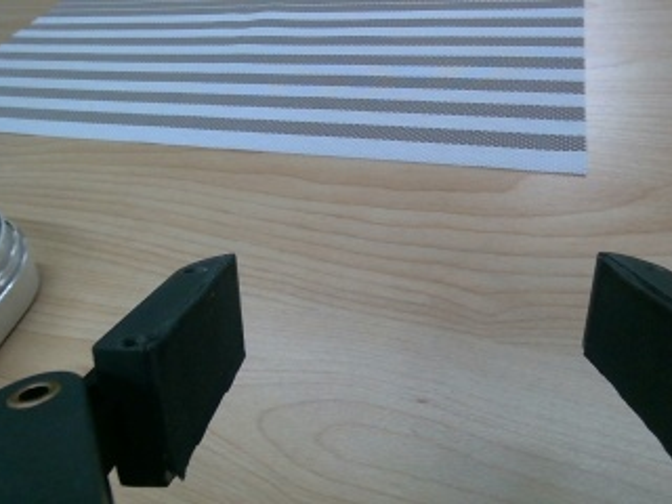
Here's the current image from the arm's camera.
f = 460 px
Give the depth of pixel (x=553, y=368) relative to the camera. 0.144 m
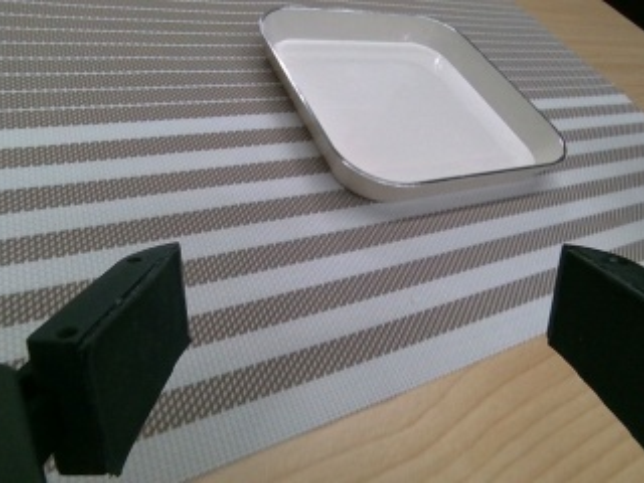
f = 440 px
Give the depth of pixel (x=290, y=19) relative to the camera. 0.267 m
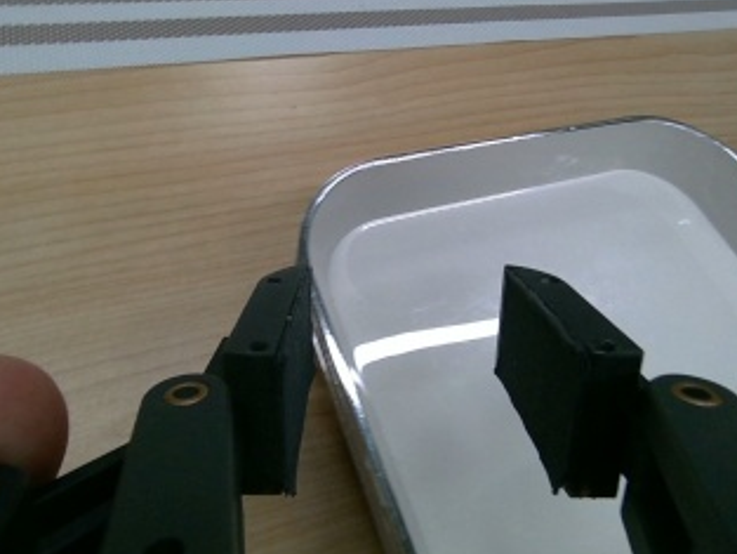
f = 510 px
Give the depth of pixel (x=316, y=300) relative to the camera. 0.104 m
